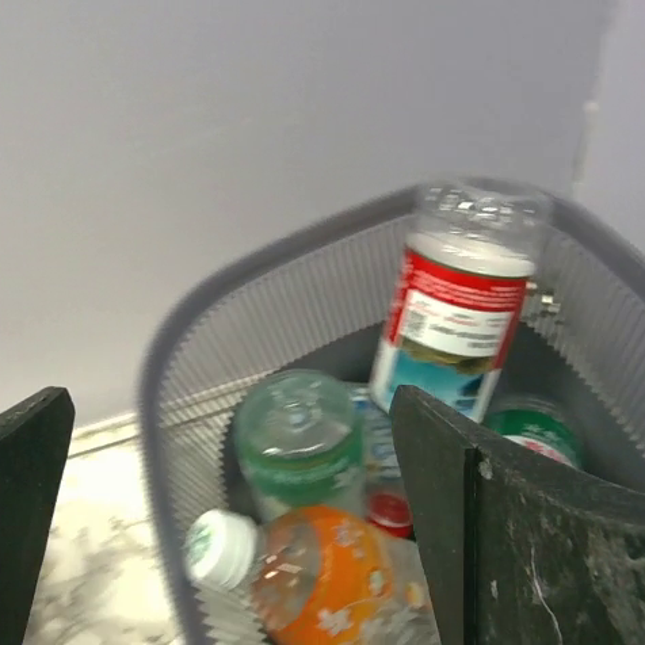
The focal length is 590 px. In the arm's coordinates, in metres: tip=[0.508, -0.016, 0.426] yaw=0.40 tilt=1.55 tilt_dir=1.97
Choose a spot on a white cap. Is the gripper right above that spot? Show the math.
White cap: at (224, 533)
Spot straight below the gripper: (325, 553)
Gap right in the picture ~ -0.038 m
Gap up in the picture ~ 0.006 m
Picture right, in the arm's axes = (cos(yaw), sin(yaw)) = (cos(0.40), sin(0.40)) = (0.921, 0.389)
Picture up, in the arm's axes = (-sin(yaw), cos(yaw)) = (-0.389, 0.921)
Move = gap right * picture right + gap up * picture up = -0.038 * (0.921, 0.389) + 0.006 * (-0.389, 0.921) = (-0.037, -0.009) m
Target = tip + move = (0.508, -0.016) + (-0.037, -0.009) = (0.471, -0.025) m
Distance to move = sqrt((-0.037)**2 + (-0.009)**2) = 0.038 m
Lined up (within 0.02 m)? 0.038 >= 0.02, so no
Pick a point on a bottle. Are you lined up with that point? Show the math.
Bottle: at (476, 239)
Spot straight below the gripper: (325, 553)
Gap right in the picture ~ 0.091 m
Gap up in the picture ~ 0.122 m
Picture right, in the arm's axes = (cos(yaw), sin(yaw)) = (cos(0.40), sin(0.40)) = (0.921, 0.389)
Picture up, in the arm's axes = (-sin(yaw), cos(yaw)) = (-0.389, 0.921)
Move = gap right * picture right + gap up * picture up = 0.091 * (0.921, 0.389) + 0.122 * (-0.389, 0.921) = (0.036, 0.148) m
Target = tip + move = (0.508, -0.016) + (0.036, 0.148) = (0.544, 0.132) m
Distance to move = sqrt(0.036**2 + 0.148**2) = 0.152 m
Lined up (within 0.02 m)? 0.152 >= 0.02, so no
